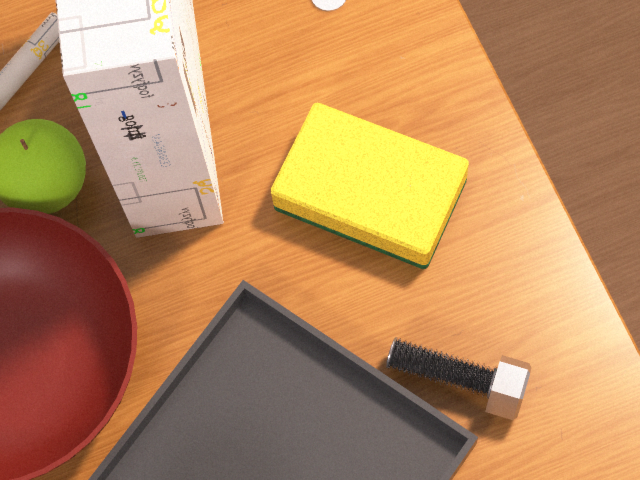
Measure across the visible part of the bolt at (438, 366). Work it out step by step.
Physical span ≈ 8.2 cm
Edge pixels: (389, 352), (524, 392)
Span in the image = √((524 − 389)² + (392 − 352)²) = 141 px
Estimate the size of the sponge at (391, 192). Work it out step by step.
Physical span ≈ 10.7 cm
Edge pixels: (289, 152), (450, 216)
Span in the image = √((450 − 289)² + (216 − 152)²) = 173 px
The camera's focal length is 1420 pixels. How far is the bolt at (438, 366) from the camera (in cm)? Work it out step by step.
Distance = focal length × physical span ÷ span in the image = 1420 × 8.2 ÷ 141 = 82.6 cm
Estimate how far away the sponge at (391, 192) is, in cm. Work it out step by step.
Distance = focal length × physical span ÷ span in the image = 1420 × 10.7 ÷ 173 = 87.8 cm
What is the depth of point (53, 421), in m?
0.844
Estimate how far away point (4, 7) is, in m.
0.958
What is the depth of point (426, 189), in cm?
86.2
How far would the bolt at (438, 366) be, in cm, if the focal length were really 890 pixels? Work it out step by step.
Distance = focal length × physical span ÷ span in the image = 890 × 8.2 ÷ 141 = 51.8 cm
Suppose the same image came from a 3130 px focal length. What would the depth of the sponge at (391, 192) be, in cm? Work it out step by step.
Distance = focal length × physical span ÷ span in the image = 3130 × 10.7 ÷ 173 = 193.6 cm
